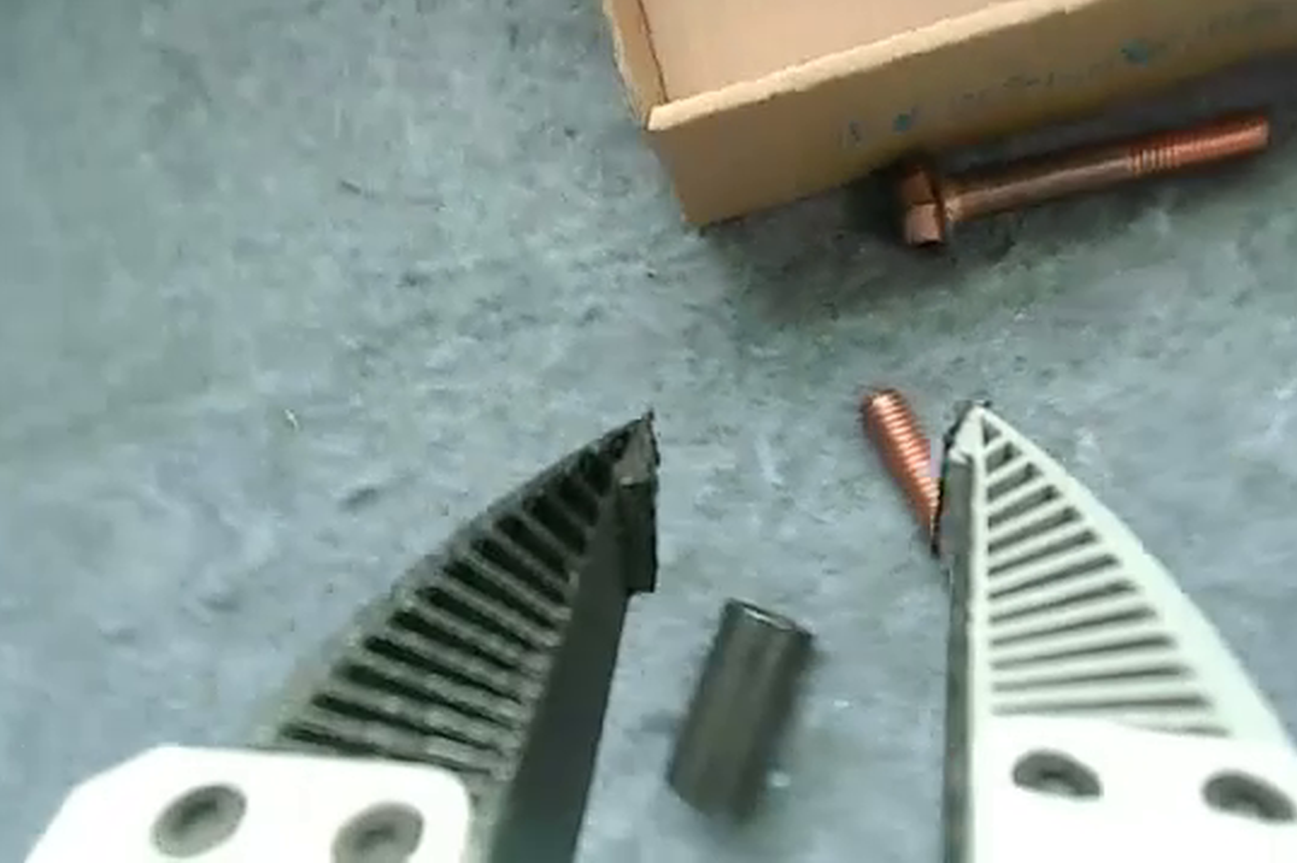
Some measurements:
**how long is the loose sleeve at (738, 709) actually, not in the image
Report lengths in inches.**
Approx. 1.3 in

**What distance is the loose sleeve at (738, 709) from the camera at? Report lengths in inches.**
Approx. 7.4 in

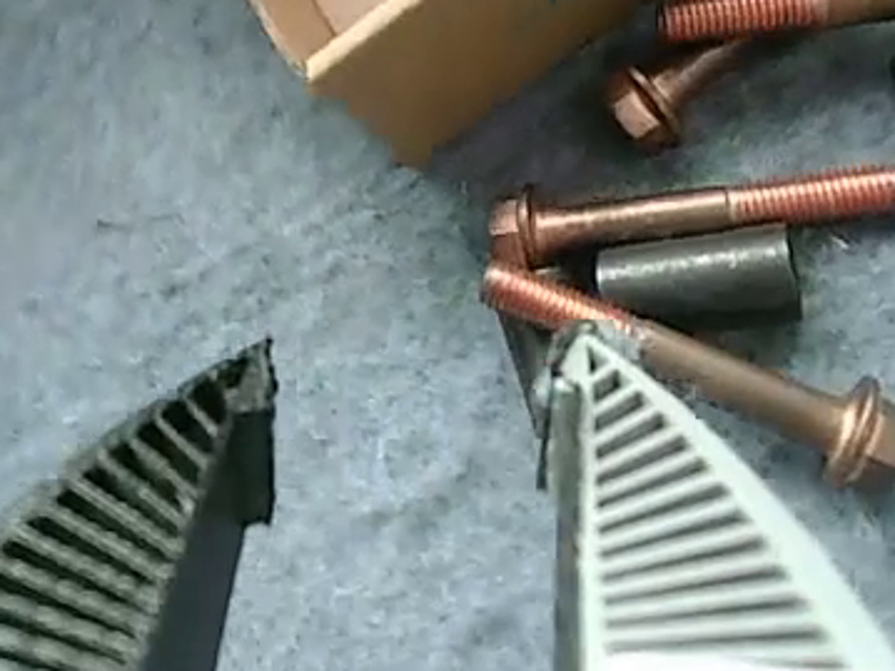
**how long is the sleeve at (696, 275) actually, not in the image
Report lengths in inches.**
Approx. 1.3 in

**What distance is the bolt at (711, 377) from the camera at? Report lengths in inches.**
Approx. 7.7 in

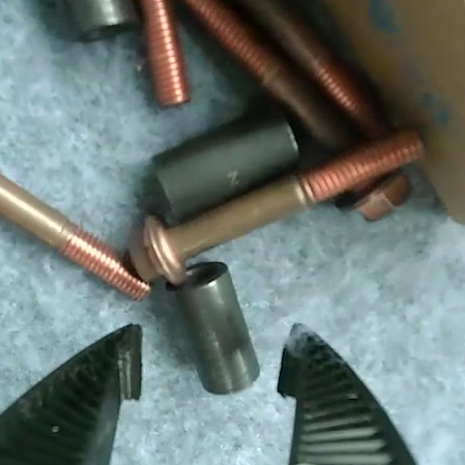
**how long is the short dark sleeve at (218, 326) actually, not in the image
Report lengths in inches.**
Approx. 1.4 in

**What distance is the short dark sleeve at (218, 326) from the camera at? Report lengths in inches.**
Approx. 4.9 in

